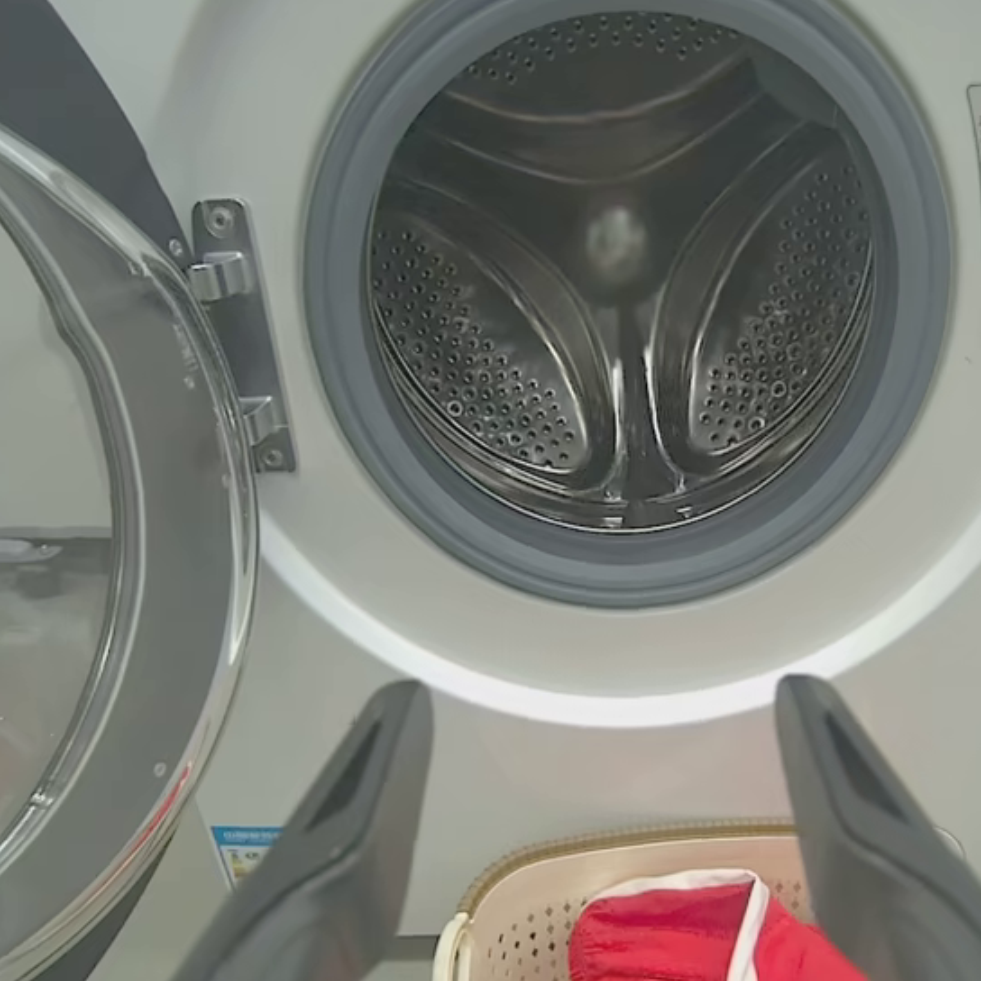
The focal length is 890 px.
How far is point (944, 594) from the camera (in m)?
0.443
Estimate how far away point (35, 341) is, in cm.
24.9
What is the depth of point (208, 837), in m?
0.509
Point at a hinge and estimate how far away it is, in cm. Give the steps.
Location: (220, 271)
Edges: (210, 201), (262, 472)
Size in pixels = √((262 - 210)² + (472 - 201)²) = 276 px
Real size ≈ 11.7 cm
Distance from the camera = focal length × real size / size in pixels = 890 × 11.7 / 276 = 37.7 cm
